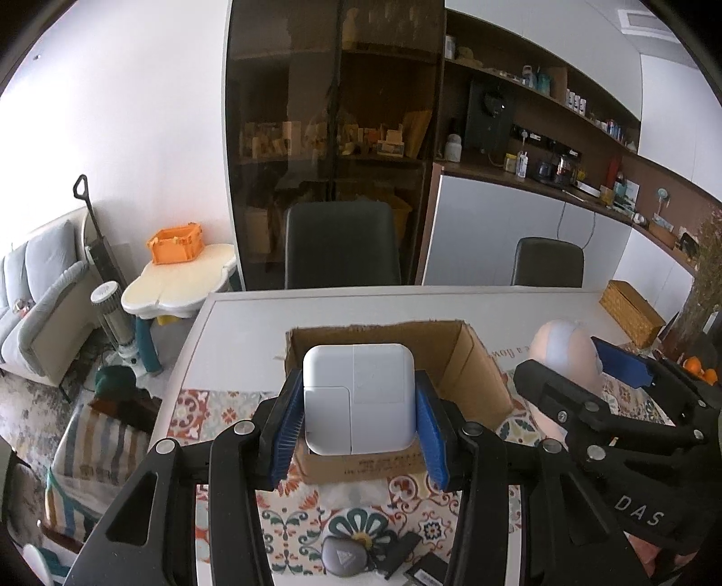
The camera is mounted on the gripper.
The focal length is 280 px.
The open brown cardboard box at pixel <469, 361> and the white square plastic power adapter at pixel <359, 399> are 0.288 m apart.
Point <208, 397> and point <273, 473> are 0.422 m apart.
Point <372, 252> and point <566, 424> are 0.897 m apart.
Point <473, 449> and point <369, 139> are 1.274 m apart.
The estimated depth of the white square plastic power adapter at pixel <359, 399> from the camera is 0.096 m.
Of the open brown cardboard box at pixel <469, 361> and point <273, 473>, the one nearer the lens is point <273, 473>.
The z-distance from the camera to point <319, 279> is 0.933 m.
